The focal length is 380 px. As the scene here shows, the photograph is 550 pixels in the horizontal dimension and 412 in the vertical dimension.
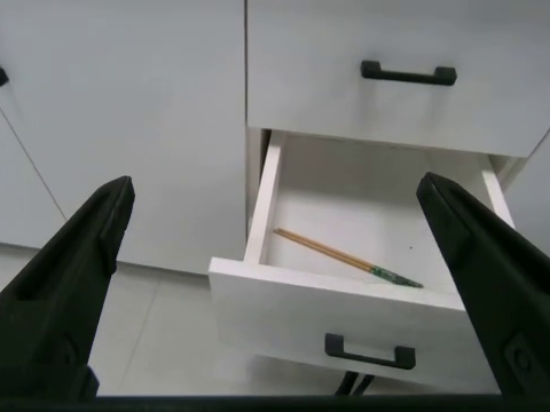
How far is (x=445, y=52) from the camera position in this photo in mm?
413

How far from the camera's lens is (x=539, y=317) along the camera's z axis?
0.258ft

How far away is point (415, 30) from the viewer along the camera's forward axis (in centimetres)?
39.8

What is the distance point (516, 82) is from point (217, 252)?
55.3 cm

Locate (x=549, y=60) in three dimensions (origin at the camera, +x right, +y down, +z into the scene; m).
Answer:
(0.290, -0.155, 0.408)

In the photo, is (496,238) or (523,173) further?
(523,173)

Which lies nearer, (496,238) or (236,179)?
(496,238)

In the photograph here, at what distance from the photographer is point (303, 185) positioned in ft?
2.216

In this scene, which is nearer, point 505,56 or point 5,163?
point 505,56

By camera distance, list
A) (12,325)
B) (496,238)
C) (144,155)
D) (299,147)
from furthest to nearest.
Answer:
(299,147) → (144,155) → (496,238) → (12,325)

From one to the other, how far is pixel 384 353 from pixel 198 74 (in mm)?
411

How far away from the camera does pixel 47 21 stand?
432 mm

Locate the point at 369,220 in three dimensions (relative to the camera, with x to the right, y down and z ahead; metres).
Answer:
(0.159, 0.024, 0.638)

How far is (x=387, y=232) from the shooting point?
2.043 ft

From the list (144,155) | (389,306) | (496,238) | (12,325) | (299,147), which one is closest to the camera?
(12,325)

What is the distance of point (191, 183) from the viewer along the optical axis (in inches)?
24.06

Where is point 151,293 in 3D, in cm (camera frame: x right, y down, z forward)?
(-29.9, 21.2, 88.1)

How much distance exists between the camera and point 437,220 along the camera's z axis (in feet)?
0.400

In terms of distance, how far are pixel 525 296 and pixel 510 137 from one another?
481 mm

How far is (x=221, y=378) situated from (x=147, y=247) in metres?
0.319

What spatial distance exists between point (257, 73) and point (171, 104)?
13.1cm

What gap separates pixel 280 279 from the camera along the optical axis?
36.6cm

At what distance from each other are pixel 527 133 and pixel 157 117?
1.584 ft
